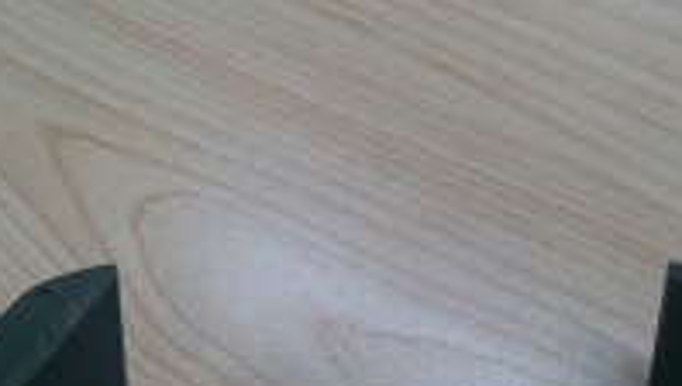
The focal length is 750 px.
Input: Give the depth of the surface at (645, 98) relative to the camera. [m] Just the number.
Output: 0.137
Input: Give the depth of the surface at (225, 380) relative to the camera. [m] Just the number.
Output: 0.113
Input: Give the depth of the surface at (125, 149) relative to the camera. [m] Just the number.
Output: 0.145
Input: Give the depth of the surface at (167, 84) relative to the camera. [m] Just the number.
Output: 0.155
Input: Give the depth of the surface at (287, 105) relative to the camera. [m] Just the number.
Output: 0.147
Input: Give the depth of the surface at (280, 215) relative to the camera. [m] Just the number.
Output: 0.131
